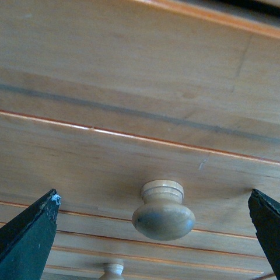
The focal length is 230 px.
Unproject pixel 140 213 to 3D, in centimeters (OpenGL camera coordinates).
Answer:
(0.0, -2.8, -8.9)

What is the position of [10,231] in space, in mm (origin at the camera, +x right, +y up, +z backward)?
(-40, -28, -69)

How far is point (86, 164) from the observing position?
9.2 cm

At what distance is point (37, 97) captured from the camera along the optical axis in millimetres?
68

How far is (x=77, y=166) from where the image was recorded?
0.306 ft

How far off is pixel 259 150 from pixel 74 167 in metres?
0.070

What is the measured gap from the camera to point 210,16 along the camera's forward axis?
52mm

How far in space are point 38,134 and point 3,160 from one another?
1.01 inches

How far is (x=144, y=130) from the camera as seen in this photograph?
7.7 cm

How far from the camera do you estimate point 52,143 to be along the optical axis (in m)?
0.083

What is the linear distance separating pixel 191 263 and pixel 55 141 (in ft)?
0.555

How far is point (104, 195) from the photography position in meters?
0.110

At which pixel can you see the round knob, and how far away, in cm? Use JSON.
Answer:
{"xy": [164, 212], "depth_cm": 8.6}

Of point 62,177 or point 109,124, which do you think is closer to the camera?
point 109,124

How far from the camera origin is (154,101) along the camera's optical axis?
68mm

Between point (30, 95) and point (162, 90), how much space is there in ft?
0.128

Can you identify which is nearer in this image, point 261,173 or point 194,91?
point 194,91

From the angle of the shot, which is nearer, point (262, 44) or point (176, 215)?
point (262, 44)
